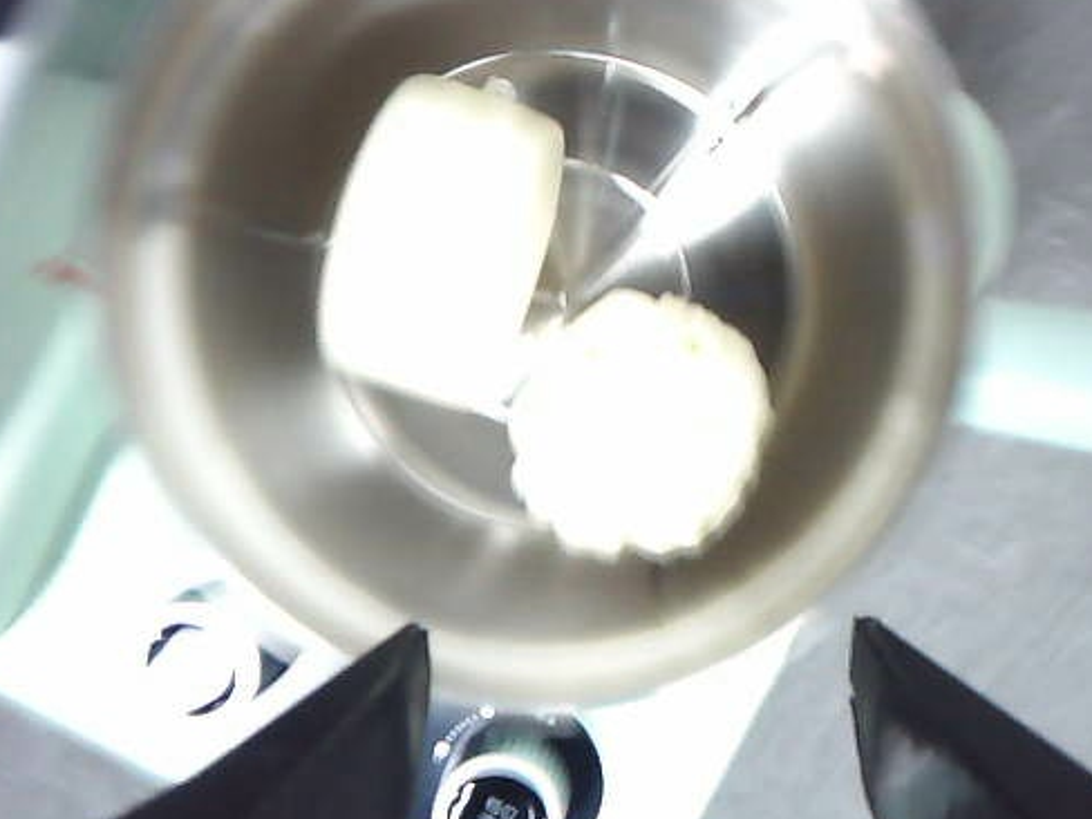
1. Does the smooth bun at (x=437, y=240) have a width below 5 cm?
yes
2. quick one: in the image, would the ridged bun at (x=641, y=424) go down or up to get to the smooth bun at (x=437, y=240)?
up
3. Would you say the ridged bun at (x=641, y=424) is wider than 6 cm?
no
